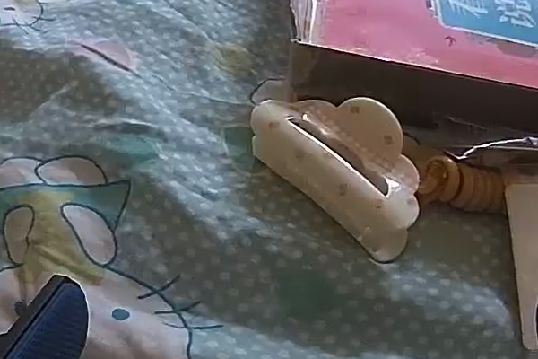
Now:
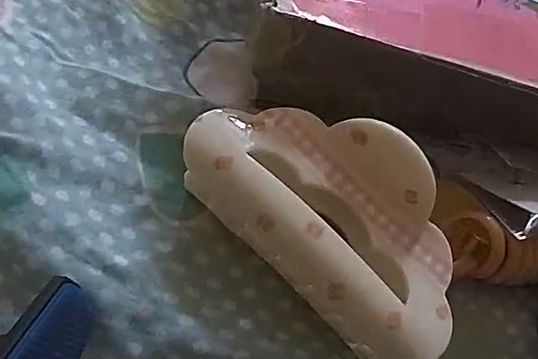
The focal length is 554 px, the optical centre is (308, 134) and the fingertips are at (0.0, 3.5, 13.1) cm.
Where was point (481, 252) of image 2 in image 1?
[443, 181]
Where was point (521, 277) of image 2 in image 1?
[478, 203]
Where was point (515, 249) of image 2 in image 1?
[468, 178]
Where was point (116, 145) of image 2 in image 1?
[209, 133]
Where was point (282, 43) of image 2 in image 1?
[307, 64]
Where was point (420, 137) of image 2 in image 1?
[397, 112]
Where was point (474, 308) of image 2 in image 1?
[447, 222]
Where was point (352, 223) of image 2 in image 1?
[352, 158]
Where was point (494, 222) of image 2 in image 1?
[450, 159]
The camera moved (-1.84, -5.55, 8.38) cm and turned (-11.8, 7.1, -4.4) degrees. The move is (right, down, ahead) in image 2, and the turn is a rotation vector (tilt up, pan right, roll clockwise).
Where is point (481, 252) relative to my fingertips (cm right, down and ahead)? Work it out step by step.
Match in image 1: (443, 181)
Lens distortion: small
Corrected for the turn = (443, 181) rotated by (11.8, -7.1, 4.4) degrees = (373, 74)
Disparity in y = 74 - 252 = -178 px
Pixels from centre = 74 - 134 = -60 px
Depth = (focal length * move down - pixels from centre * move ahead) / disparity = (554 * (-5.55) - (-60) * 8.38) / (-178) = (-3074.7 - (-502.8)) / (-178) = -2571.9 / (-178) = 14.4 cm
Right of the camera: about 4.7 cm
Down from the camera: about 3.2 cm
From the fingertips = (right, down, depth) - fingertips = (4.7, 3.2, 14.4) - (0.0, 3.5, 13.1) = (4.7, -0.3, 1.3) cm
Between the fingers? maybe
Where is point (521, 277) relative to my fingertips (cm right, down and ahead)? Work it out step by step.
Match in image 1: (478, 203)
Lens distortion: noticeable, but triangulation still works here
Corrected for the turn = (478, 203) rotated by (11.8, -7.1, 4.4) degrees = (403, 98)
Disparity in y = 98 - 277 = -179 px
Pixels from centre = 98 - 134 = -36 px
Depth = (focal length * move down - pixels from centre * move ahead) / disparity = (554 * (-5.55) - (-36) * 8.38) / (-179) = (-3074.7 - (-301.68)) / (-179) = -2773.02 / (-179) = 15.5 cm
Right of the camera: about 6.5 cm
Down from the camera: about 4.3 cm
From the fingertips = (right, down, depth) - fingertips = (6.5, 4.3, 15.5) - (0.0, 3.5, 13.1) = (6.5, 0.8, 2.4) cm
Between the fingers? no
